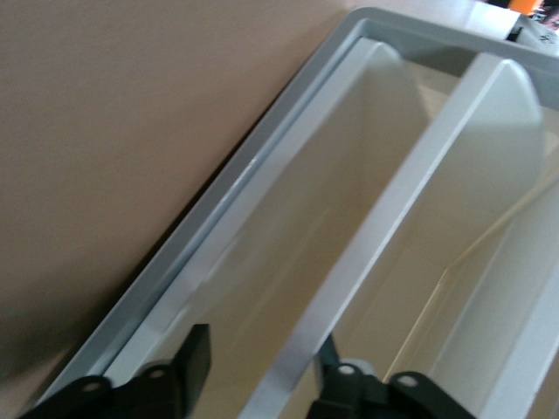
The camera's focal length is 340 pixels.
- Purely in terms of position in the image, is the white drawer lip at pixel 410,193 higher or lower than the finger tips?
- higher
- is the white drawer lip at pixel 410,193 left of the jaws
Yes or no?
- no
